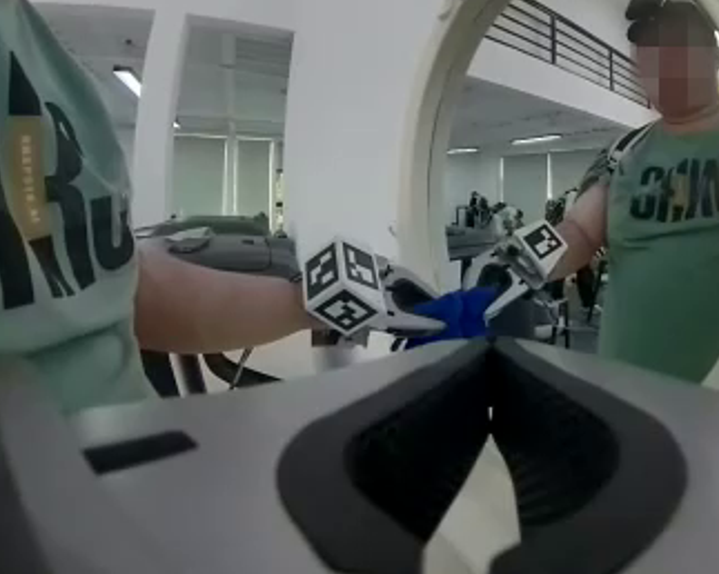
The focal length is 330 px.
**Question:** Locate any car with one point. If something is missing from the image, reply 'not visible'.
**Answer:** not visible

